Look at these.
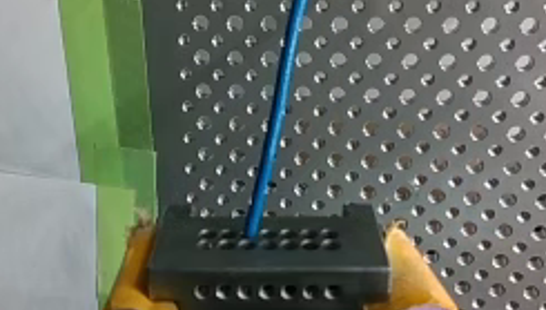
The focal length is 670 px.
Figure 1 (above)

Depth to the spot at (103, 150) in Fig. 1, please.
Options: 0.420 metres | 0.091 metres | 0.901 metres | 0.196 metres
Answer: 0.420 metres
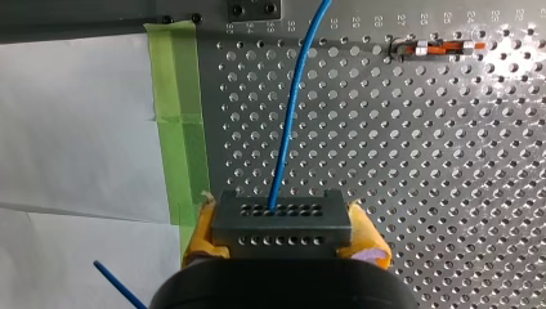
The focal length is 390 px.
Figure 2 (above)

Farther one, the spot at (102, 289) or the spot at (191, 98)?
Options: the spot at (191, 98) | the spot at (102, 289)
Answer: the spot at (102, 289)
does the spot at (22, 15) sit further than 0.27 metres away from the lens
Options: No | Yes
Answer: Yes
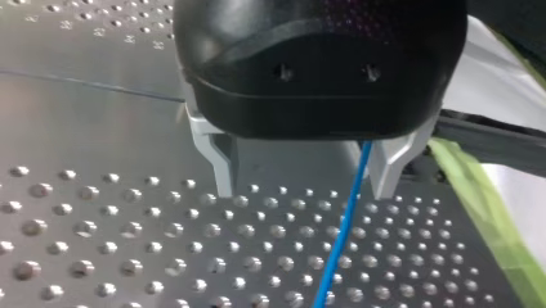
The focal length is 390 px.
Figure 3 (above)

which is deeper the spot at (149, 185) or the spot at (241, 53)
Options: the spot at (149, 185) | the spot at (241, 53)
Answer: the spot at (149, 185)
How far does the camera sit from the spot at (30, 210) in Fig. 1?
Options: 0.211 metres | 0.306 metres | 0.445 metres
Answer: 0.445 metres
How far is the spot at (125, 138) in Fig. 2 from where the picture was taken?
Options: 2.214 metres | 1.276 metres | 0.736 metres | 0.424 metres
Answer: 0.424 metres
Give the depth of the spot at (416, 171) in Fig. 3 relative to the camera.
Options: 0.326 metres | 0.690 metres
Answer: 0.326 metres
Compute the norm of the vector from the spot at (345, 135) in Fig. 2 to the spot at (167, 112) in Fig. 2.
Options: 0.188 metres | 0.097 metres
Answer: 0.188 metres
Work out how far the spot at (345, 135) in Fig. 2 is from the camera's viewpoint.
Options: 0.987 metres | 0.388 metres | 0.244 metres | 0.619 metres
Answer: 0.388 metres
